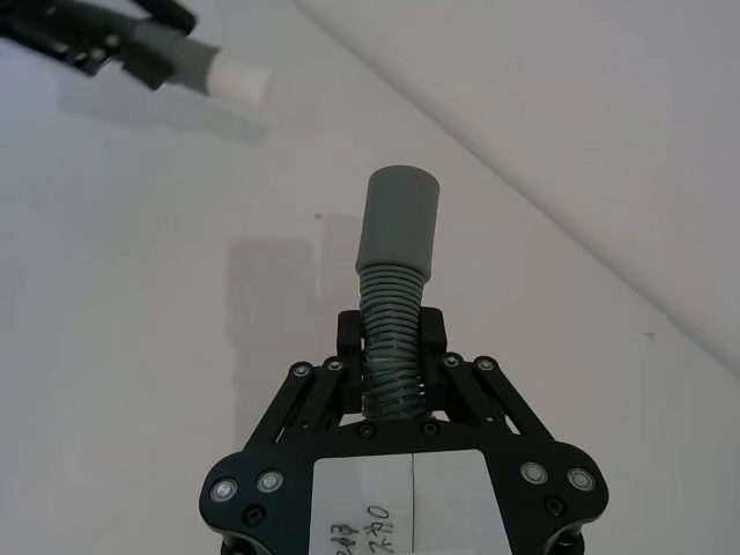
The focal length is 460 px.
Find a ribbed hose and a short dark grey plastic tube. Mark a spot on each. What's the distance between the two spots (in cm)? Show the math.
Ribbed hose: at (391, 288), depth ≈ 16.1 cm
Short dark grey plastic tube: at (399, 220), depth ≈ 16.5 cm
Offset across the image ≈ 2.5 cm
Depth offset = 16.5 − 16.1 = 0.4 cm
Distance = √(offset across the image² + depth offset²) = √(2.5² + 0.4²) = 2.5 cm
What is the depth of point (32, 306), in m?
0.229
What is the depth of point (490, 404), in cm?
13.2
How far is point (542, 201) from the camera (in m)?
0.397
